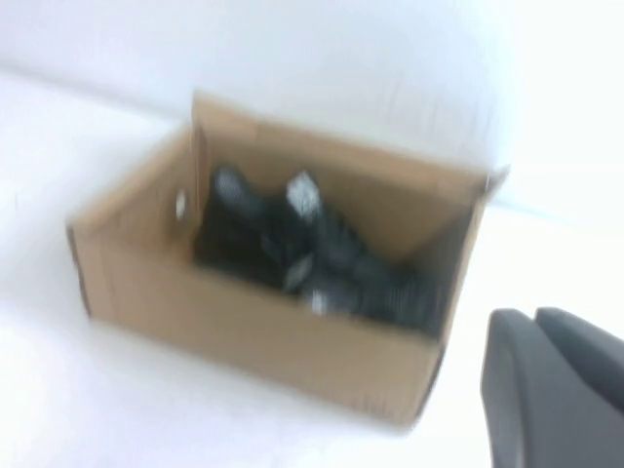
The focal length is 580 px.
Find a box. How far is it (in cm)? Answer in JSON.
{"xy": [416, 209], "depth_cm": 60.6}
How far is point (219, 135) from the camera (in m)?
0.64
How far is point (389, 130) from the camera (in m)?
0.79
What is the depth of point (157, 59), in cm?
86.5
